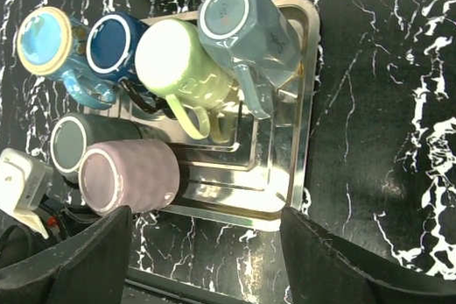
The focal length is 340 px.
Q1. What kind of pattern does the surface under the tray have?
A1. It is black with jagged white veins, like marble.

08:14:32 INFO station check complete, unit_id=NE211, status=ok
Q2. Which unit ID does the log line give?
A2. The log line gives the unit ID NE211.

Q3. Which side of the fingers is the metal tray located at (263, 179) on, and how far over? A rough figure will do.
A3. 6 cm right.

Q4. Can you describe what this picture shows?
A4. Several colorful mugs lie in and around a shiny metal tray on a black, white-veined surface, with dark gripper fingers at the bottom edge.

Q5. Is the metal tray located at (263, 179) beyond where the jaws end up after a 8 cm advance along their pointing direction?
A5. Yes.

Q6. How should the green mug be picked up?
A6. Gently, by its handle.

